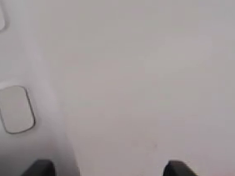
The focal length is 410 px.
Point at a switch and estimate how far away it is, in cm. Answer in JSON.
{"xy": [14, 109], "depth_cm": 15.4}
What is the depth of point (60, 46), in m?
0.20
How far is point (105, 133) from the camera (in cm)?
18.7
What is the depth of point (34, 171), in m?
0.12
